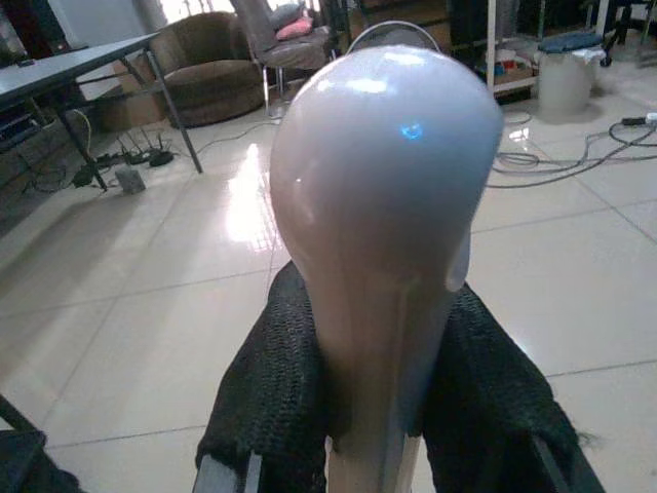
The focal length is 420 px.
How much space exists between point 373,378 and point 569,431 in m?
0.029

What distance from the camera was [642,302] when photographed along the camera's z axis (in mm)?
923

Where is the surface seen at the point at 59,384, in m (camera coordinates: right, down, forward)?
(-0.708, 0.355, 1.075)

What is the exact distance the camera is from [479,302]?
0.233ft

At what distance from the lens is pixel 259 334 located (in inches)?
2.71

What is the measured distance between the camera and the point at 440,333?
2.39 inches

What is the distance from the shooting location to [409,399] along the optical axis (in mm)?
66

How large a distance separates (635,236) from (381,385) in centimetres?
129.6

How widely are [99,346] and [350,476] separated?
128.8 cm

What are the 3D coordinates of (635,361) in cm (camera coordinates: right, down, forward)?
(60.5, 22.5, 82.6)

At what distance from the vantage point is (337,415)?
7.0 centimetres

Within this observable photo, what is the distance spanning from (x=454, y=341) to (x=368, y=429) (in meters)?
0.021

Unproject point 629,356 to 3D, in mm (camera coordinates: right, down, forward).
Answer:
(598, 219, 833)

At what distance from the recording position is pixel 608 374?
815 mm

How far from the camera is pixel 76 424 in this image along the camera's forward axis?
95.8cm

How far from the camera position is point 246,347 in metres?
0.069
